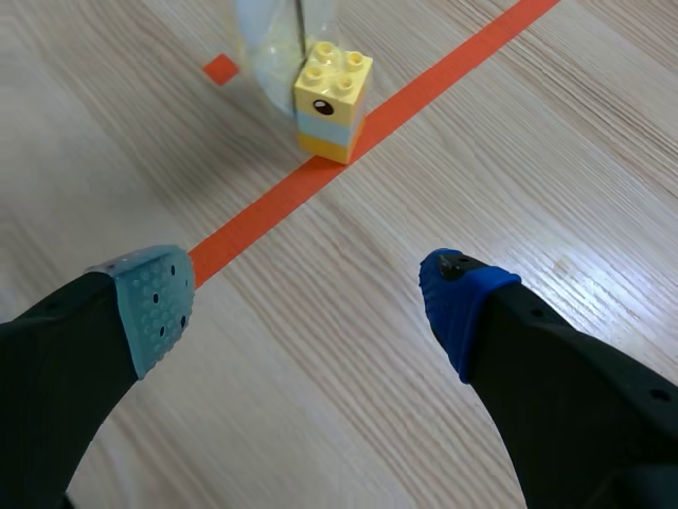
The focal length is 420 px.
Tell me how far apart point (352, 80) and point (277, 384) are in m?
0.162

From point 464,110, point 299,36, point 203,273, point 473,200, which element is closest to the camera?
point 299,36

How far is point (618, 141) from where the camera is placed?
0.277m

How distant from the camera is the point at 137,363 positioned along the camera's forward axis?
0.106 meters

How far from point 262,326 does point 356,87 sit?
13.6cm

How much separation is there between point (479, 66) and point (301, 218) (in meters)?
0.170

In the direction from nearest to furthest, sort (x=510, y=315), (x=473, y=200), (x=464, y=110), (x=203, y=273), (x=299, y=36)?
(x=510, y=315), (x=299, y=36), (x=203, y=273), (x=473, y=200), (x=464, y=110)

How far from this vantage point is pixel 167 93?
0.890ft

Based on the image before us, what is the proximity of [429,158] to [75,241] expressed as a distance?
22.0 centimetres

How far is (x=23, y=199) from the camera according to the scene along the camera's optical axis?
24.4 centimetres

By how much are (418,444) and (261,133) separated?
0.677 ft

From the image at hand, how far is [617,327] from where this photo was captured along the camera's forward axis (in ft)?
0.783

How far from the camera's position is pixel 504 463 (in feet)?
0.703

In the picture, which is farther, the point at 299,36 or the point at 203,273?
the point at 203,273

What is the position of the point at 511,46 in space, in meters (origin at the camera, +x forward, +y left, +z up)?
(0.298, -0.120, 0.150)

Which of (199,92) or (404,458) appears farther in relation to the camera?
(199,92)

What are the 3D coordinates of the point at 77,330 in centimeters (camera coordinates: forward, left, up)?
(8.4, 5.5, -1.6)

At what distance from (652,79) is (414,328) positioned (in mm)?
255

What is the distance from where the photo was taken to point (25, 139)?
0.256 metres

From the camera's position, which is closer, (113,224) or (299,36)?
(299,36)

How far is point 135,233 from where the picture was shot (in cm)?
24.2

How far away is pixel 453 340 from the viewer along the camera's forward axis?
11.3 cm

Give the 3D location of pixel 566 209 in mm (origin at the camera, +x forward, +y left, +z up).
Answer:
(260, -140, 27)
